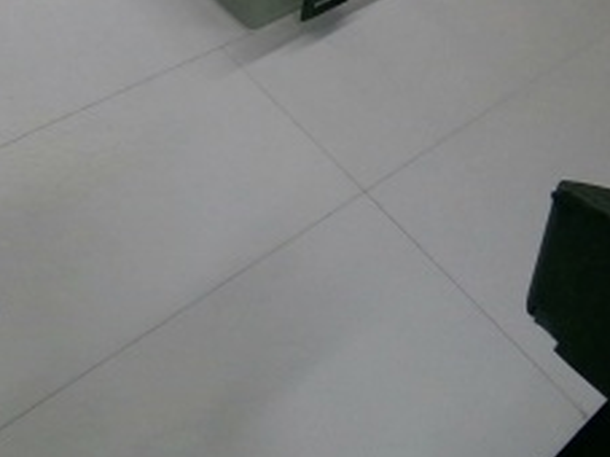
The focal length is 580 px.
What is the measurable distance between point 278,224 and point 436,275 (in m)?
0.060

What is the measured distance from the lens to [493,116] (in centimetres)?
27.1

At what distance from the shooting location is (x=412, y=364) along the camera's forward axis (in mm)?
197

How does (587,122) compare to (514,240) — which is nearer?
(514,240)

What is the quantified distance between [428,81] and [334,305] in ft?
0.409

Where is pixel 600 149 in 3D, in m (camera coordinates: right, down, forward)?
(0.126, -0.034, 0.275)

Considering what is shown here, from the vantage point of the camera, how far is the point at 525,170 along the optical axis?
25.8 centimetres

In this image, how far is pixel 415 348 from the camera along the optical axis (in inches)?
7.91

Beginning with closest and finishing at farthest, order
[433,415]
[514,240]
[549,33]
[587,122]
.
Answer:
[433,415] < [514,240] < [587,122] < [549,33]

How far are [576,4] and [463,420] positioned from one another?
0.796ft

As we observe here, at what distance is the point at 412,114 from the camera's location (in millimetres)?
262

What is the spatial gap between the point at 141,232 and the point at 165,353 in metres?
0.046

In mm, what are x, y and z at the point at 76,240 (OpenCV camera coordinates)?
(-78, 4, 191)

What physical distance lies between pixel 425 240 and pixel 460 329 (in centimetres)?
3.6

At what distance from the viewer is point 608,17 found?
330 millimetres

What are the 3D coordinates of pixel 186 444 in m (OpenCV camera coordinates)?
(-0.035, 0.063, 0.165)

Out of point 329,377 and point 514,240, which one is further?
point 514,240

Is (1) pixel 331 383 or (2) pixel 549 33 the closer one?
(1) pixel 331 383

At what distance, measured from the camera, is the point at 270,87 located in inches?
9.88

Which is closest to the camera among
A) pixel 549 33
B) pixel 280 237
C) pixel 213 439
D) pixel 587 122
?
pixel 213 439

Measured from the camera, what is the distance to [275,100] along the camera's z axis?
0.813 ft

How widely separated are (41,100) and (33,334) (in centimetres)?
9.9

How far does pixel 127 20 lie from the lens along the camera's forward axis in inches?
10.03
